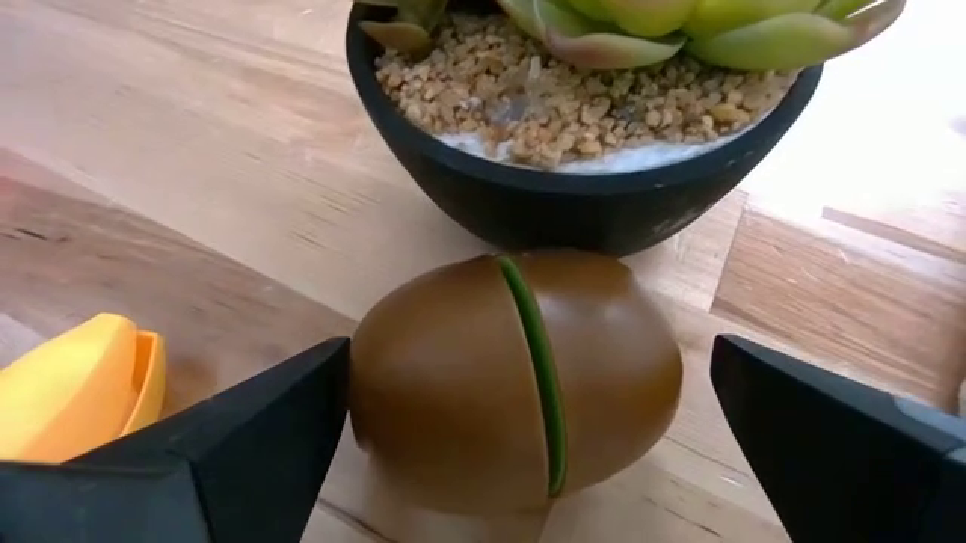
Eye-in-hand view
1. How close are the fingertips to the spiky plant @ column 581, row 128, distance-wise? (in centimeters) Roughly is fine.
My estimate: 5 centimeters.
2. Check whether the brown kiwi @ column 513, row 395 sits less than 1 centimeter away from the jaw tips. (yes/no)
no
